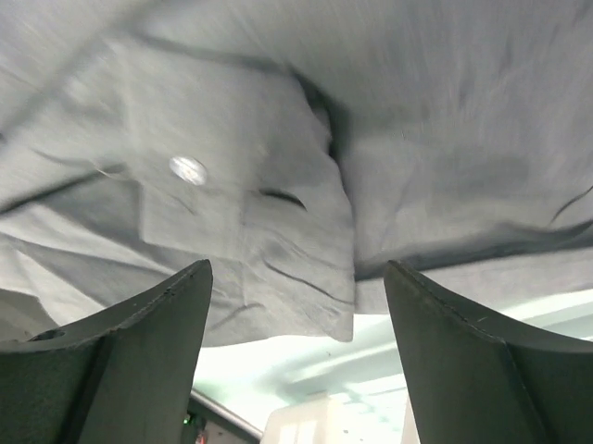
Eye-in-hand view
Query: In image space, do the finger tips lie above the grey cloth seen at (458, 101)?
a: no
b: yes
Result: a: no
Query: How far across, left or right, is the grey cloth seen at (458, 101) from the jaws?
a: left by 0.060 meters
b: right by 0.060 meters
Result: b: right by 0.060 meters
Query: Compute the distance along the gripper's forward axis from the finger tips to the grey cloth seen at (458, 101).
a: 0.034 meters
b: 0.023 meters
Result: a: 0.034 meters
